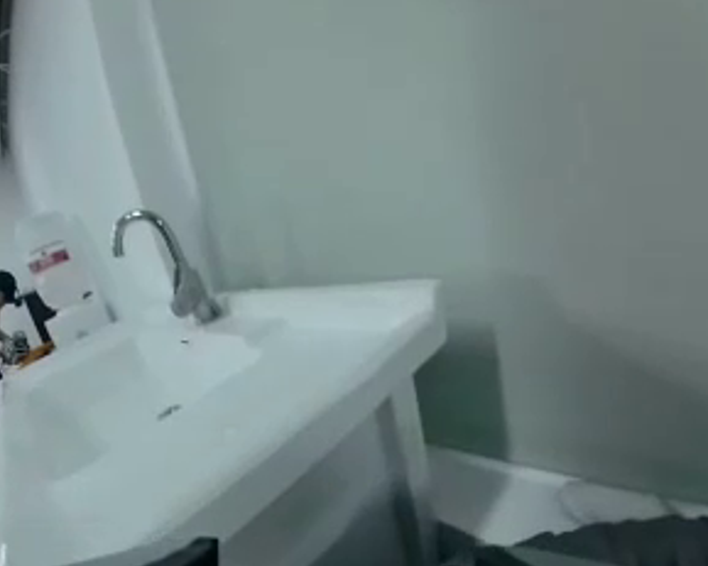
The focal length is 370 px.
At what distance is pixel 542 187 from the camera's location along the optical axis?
466 mm

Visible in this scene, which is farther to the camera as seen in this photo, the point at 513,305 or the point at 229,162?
the point at 229,162

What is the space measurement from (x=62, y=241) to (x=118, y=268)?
586mm

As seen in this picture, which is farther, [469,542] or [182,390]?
[182,390]

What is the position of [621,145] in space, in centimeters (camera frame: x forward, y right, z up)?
(39.2, 31.1, 17.3)

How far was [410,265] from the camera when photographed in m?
0.63

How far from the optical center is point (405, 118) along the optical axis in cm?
56.3

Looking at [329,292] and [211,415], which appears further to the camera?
[329,292]

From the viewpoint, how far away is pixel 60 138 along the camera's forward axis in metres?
1.39

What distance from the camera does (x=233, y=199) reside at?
2.995 ft

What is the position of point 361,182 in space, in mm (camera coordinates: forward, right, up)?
(651, 13, 174)

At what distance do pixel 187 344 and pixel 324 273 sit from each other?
1.054ft

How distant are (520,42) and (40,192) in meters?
3.23

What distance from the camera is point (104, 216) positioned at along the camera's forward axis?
3.977ft

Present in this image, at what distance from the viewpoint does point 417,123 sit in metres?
0.55

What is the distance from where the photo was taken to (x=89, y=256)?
64.41 inches

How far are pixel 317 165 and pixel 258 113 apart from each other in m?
0.20

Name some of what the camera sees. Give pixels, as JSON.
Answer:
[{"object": "cloth", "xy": [660, 550]}]
